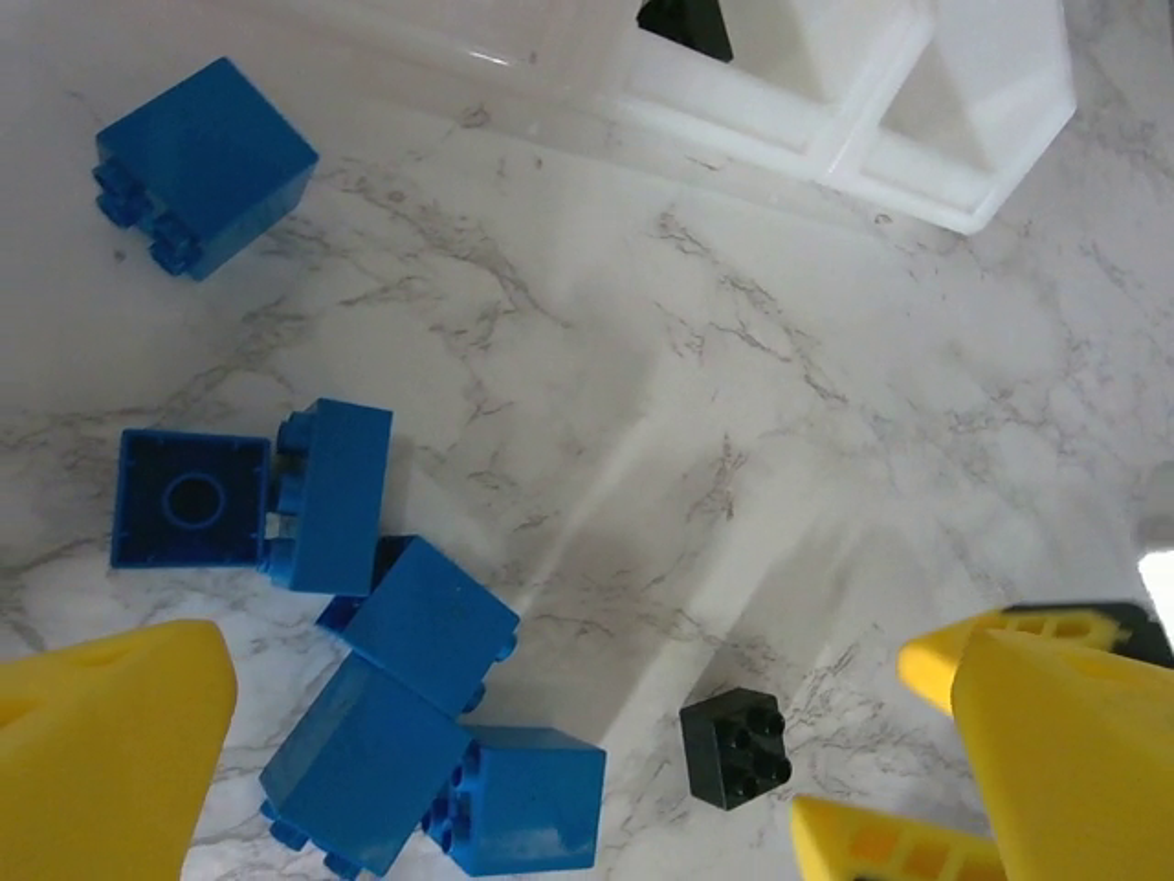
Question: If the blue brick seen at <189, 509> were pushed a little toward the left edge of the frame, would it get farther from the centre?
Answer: yes

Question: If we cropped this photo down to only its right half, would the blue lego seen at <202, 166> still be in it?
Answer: no

